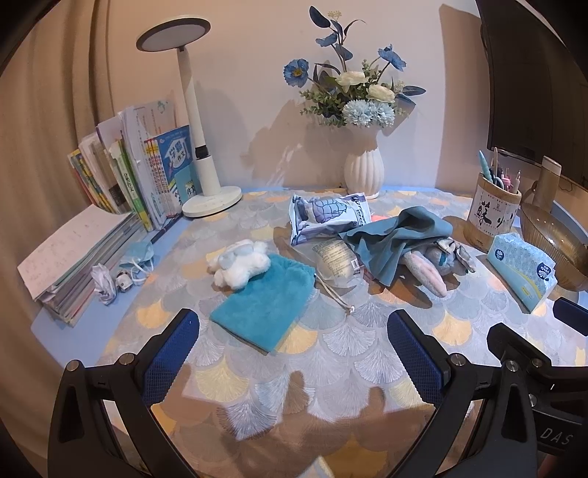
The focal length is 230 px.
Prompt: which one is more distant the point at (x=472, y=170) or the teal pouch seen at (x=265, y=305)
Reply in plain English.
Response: The point at (x=472, y=170) is deeper.

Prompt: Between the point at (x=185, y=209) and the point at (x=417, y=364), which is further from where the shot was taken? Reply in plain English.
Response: The point at (x=185, y=209) is deeper.

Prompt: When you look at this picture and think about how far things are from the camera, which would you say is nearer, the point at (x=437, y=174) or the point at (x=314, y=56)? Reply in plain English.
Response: The point at (x=314, y=56) is nearer the lens.

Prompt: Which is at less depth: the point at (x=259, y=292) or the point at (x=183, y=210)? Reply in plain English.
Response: It's the point at (x=259, y=292).

